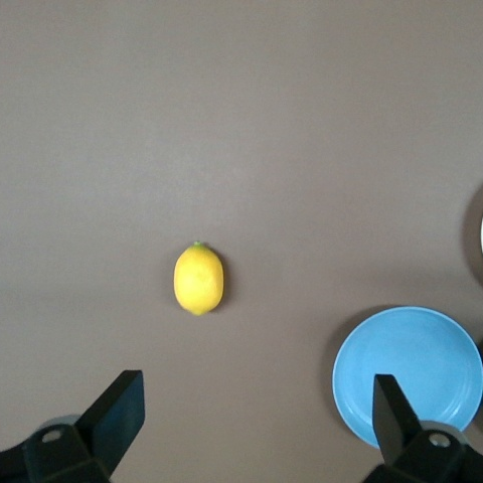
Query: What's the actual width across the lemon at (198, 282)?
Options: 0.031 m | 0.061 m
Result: 0.061 m
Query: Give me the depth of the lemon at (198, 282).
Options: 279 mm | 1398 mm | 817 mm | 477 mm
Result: 477 mm
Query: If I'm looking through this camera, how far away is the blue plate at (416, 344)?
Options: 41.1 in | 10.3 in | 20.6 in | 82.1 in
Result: 20.6 in
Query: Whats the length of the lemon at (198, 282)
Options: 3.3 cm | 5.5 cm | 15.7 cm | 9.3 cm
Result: 9.3 cm
